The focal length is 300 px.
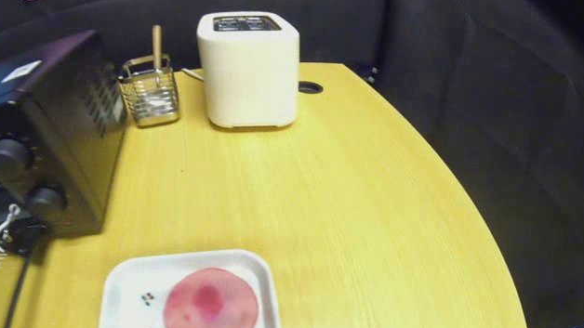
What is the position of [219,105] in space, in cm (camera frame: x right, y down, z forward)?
(-9.5, -9.6, 41.3)

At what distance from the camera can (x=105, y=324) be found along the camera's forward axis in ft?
0.601

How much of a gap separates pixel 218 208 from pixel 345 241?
0.145m

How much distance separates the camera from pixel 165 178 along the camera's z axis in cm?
36.1

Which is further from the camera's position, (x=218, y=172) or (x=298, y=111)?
(x=298, y=111)

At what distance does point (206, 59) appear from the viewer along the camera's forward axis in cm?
35.8

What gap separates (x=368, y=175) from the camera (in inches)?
15.68

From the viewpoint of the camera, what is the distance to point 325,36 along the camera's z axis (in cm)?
84.7

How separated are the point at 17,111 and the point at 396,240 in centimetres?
37.7

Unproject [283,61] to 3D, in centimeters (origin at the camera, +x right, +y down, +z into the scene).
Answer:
(-0.2, -15.0, 37.0)

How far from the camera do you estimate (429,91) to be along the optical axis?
903mm

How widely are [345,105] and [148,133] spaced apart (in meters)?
0.346

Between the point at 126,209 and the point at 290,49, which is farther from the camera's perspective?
the point at 290,49

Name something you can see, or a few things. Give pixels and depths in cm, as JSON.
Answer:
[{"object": "worktop", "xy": [391, 247], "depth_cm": 30.8}]

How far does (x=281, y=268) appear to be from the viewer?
0.272 m

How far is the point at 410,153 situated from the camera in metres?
0.455

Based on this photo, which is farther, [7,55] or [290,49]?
[7,55]

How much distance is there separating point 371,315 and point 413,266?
0.082 metres
